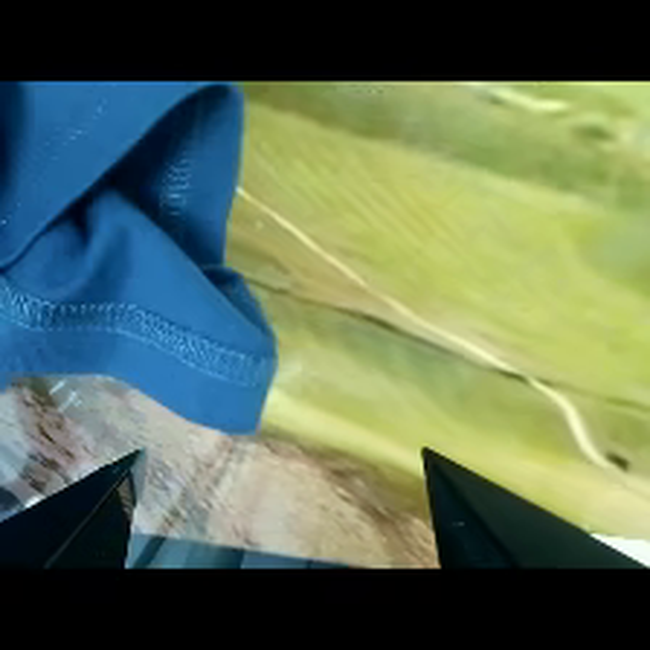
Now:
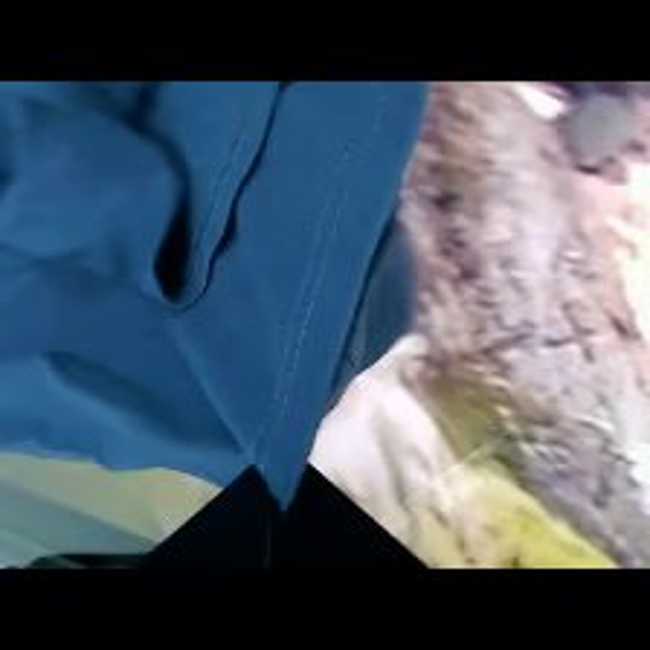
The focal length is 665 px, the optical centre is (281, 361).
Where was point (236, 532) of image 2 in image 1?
on the gripper
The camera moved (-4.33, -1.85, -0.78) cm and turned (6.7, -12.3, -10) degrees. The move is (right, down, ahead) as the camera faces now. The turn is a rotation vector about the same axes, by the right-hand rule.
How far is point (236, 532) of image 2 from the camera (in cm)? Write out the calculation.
Same point in image 1: it moves with the camera, so can't triangulate
Depth by eye: about 14.0 cm
